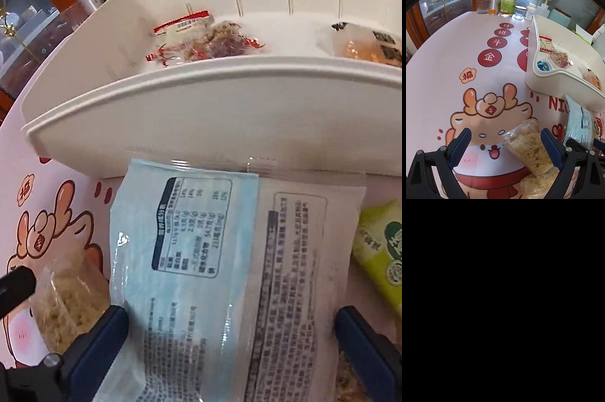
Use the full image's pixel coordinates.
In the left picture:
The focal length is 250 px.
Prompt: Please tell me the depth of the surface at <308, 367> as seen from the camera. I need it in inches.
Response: Roughly 2.8in.

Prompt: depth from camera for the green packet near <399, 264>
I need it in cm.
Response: It's 8.9cm away.

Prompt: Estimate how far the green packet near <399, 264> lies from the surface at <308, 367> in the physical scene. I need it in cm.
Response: Approximately 7.0cm.

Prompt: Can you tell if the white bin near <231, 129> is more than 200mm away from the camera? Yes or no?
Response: No

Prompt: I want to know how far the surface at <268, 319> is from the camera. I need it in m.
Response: Its depth is about 0.081m.

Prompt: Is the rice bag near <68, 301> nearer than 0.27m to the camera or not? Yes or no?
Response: Yes

